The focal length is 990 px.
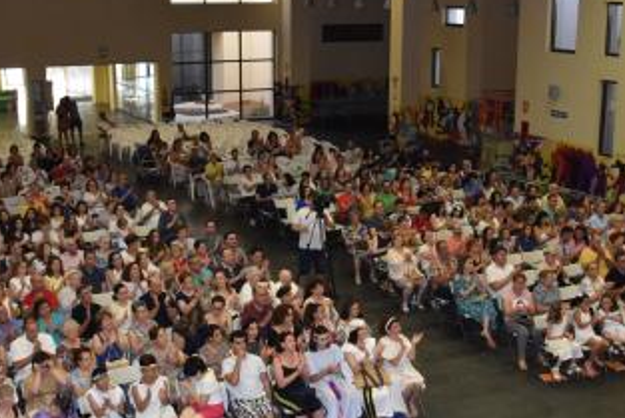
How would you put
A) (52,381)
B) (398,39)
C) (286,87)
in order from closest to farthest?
(52,381) < (398,39) < (286,87)

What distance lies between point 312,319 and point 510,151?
43.9 ft

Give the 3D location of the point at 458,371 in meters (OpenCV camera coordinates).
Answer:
(1.68, 1.87, 11.32)

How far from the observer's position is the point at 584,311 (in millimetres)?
11039

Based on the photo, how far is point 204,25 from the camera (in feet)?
98.7

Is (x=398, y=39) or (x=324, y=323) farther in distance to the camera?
(x=398, y=39)

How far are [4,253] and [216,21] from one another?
60.8 ft

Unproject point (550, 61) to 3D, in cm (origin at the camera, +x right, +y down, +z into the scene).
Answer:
(508, -315, 2120)

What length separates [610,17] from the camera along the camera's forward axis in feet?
64.5

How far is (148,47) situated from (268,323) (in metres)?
20.3

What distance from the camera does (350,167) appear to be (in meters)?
19.0

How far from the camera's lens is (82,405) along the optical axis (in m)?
8.56

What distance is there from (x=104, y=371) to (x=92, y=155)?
16960 mm

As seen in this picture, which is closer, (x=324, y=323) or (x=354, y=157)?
(x=324, y=323)

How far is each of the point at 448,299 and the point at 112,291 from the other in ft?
14.0

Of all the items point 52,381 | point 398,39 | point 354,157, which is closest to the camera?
point 52,381

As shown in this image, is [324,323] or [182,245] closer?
[324,323]

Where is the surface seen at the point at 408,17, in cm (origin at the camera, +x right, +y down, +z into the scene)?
(233, -465, 2413)

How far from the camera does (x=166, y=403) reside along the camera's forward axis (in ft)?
28.7

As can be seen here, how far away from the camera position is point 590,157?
66.4ft

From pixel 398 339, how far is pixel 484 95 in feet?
58.5

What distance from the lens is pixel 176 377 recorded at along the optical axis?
30.5 ft

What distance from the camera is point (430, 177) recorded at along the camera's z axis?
17034 mm
